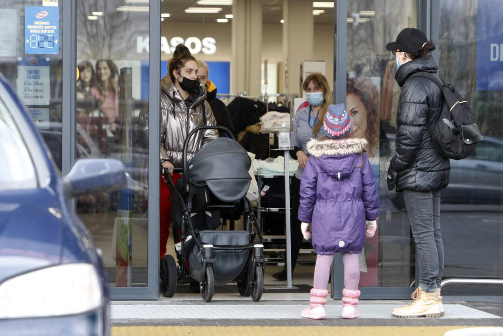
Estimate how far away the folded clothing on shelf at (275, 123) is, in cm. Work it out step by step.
Opposite edges: (260, 122), (290, 122)
Actual size ~ 30.6 cm
Apparent size = 290 - 260 = 30 px
Focal length ~ 1580 px
Distance = focal length * actual size / apparent size = 1580 * 30.6 / 30 = 1611.6 cm
